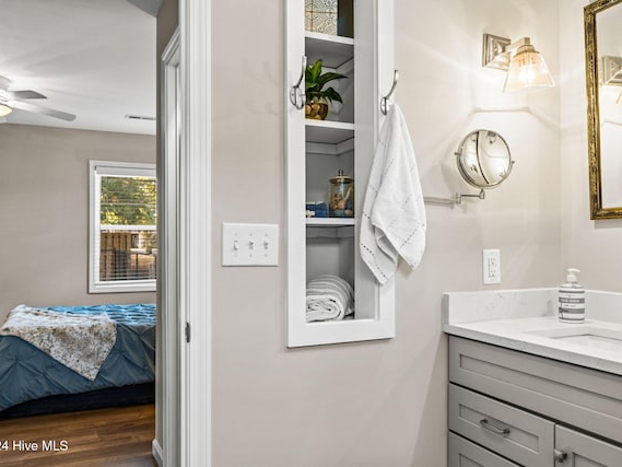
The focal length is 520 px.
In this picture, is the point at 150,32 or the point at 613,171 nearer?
the point at 613,171

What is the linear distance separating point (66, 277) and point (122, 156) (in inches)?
59.2

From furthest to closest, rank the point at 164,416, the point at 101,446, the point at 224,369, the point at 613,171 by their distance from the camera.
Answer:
the point at 101,446, the point at 164,416, the point at 613,171, the point at 224,369

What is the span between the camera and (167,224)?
8.61 feet

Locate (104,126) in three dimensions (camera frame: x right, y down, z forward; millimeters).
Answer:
(-2296, -1191, 5806)

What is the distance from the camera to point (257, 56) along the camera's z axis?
62.2 inches

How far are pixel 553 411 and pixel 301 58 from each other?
4.15 ft

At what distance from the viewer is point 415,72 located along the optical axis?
183 cm

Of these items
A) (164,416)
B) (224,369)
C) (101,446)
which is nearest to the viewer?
(224,369)

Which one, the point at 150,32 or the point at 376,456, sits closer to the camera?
the point at 376,456

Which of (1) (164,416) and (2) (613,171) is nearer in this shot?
(2) (613,171)

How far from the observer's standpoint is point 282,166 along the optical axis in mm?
1596

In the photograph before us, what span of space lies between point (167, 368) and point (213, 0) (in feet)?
5.74

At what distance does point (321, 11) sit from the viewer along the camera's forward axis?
1834 mm

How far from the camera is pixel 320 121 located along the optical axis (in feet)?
5.61

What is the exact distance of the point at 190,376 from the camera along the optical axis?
4.78 ft

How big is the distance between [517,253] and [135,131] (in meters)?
5.15

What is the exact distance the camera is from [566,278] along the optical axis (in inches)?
80.3

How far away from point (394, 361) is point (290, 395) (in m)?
0.39

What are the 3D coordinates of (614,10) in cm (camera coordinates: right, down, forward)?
(110, -81, 186)

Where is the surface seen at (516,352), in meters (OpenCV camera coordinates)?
(0.61, 0.35, 1.53)

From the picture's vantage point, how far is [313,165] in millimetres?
2029

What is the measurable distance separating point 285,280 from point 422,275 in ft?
1.72
